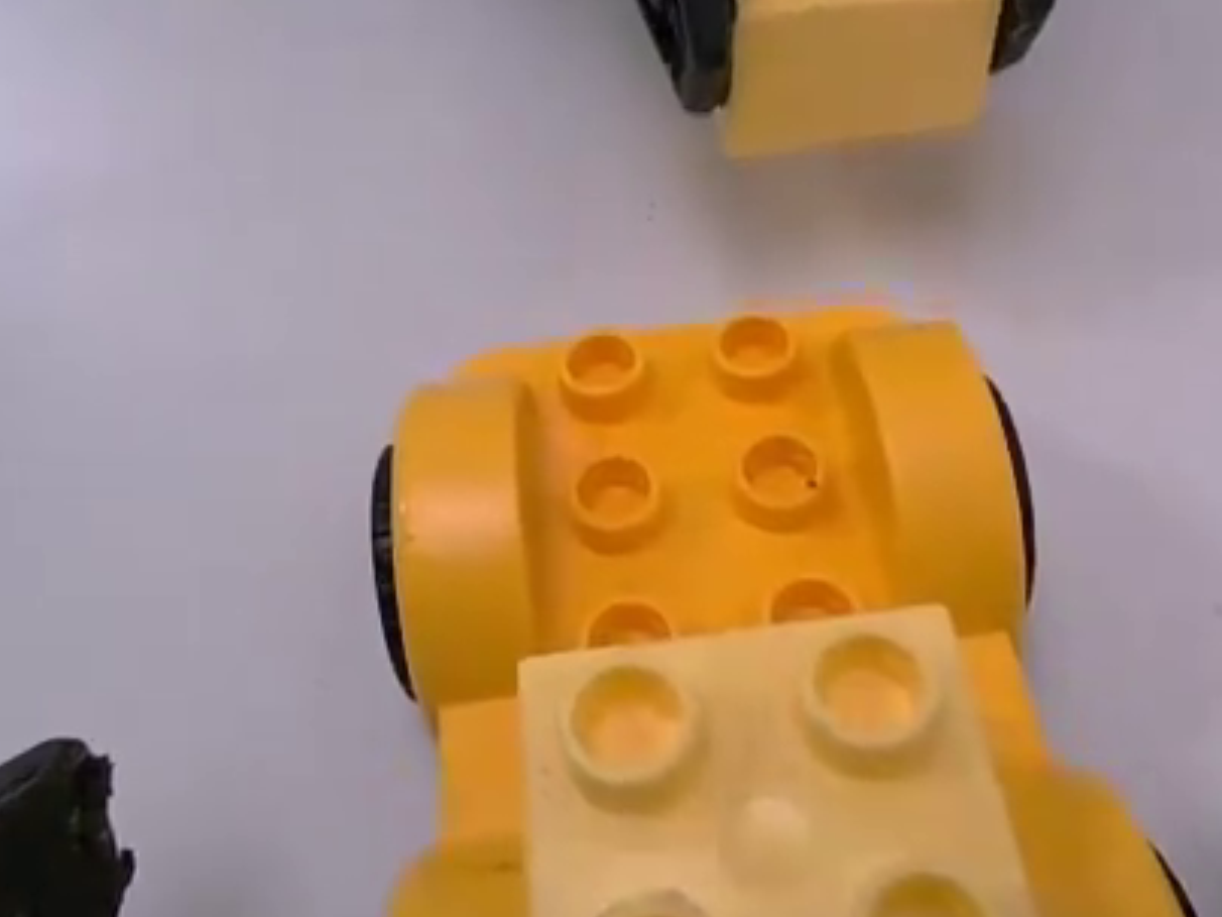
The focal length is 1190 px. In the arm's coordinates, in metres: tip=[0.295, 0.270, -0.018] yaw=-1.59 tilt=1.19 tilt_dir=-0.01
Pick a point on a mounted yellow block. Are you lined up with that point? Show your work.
Mounted yellow block: pixel (760, 827)
Spot straight below the gripper: (683, 803)
Offset right in the image ≈ 0.005 m
Offset up in the image ≈ -0.009 m
Image right, in the arm's axes = (cos(yaw), sin(yaw)) = (cos(-1.59), sin(-1.59)) = (-0.019, -1.000)
Image up, in the arm's axes = (-sin(yaw), cos(yaw)) = (1.000, -0.019)
Move = offset right · image right + offset up · image up = 0.005 · (-0.019, -1.000) + (-0.009) · (1.000, -0.019) = (-0.009, -0.005) m
Goal = tip + move = (0.295, 0.270) + (-0.009, -0.005) = (0.286, 0.265) m
Distance to move = √((-0.009)² + (-0.005)²) = 0.010 m
Lined up (within 0.02 m)? 0.010 < 0.02, so yes
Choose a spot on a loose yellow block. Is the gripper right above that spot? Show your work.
Loose yellow block: pixel (857, 68)
Spot straight below the gripper: (683, 803)
Offset right in the image ≈ 0.021 m
Offset up in the image ≈ 0.080 m
Image right, in the arm's axes = (cos(yaw), sin(yaw)) = (cos(-1.59), sin(-1.59)) = (-0.019, -1.000)
Image up, in the arm's axes = (-sin(yaw), cos(yaw)) = (1.000, -0.019)
Move = offset right · image right + offset up · image up = 0.021 · (-0.019, -1.000) + 0.080 · (1.000, -0.019) = (0.080, -0.023) m
Goal = tip + move = (0.295, 0.270) + (0.080, -0.023) = (0.375, 0.247) m
Distance to move = √(0.080² + (-0.023)²) = 0.083 m
Lined up (within 0.02 m)? 0.083 ≥ 0.02, so no
